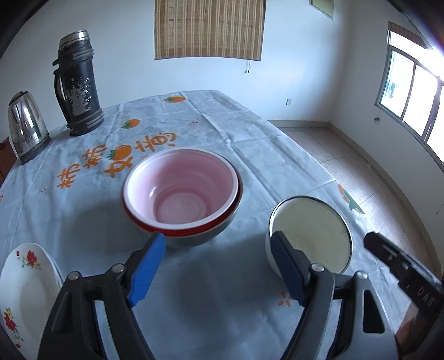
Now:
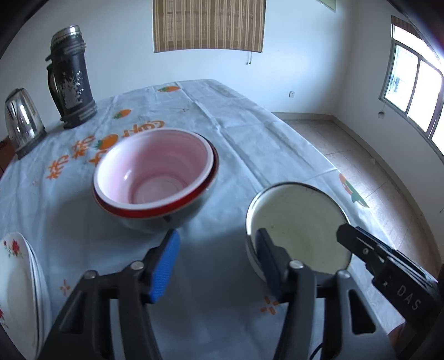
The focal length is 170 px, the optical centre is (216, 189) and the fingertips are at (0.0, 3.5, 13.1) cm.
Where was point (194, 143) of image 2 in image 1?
[218, 162]
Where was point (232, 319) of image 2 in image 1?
[255, 313]
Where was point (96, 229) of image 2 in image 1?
[119, 242]
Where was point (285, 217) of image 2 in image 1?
[294, 225]
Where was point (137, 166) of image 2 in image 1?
[160, 183]
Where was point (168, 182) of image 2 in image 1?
[191, 199]
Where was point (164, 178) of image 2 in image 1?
[185, 194]
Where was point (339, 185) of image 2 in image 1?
[338, 195]
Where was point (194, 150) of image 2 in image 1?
[216, 170]
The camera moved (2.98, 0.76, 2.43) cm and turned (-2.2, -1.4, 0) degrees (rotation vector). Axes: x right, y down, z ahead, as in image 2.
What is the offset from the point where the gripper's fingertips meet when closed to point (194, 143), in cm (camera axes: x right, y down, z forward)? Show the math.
In image 1: (218, 162)
Lens distortion: small
With the camera's turn undone = (218, 162) rotated by (2.2, 1.4, 0) degrees = (222, 155)
Shift in x = 222 - 194 = 28 px
Pixels from centre = 222 - 216 = 6 px
Depth = (focal length * move right - pixels from centre * move ahead) / shift = (170 * 2.98 - 6 * 2.43) / 28 = (506.6 - 14.58) / 28 = 492.02 / 28 = 17.6 cm
Right of the camera: about -2.4 cm
Down from the camera: about -4.9 cm
Offset = (right, down, depth) - fingertips = (-2.4, -4.9, 17.6) - (0.0, 3.5, 13.1) = (-2.4, -8.4, 4.5) cm
Between the fingers? no
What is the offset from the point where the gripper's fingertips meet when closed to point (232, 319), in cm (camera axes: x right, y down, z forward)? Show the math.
In image 1: (255, 313)
Lens distortion: too large to triangulate
Estimated depth: about 11.4 cm
Right of the camera: about 1.4 cm
Down from the camera: about 11.3 cm
Offset = (right, down, depth) - fingertips = (1.4, 11.3, 11.4) - (0.0, 3.5, 13.1) = (1.4, 7.8, -1.7) cm
Between the fingers? no
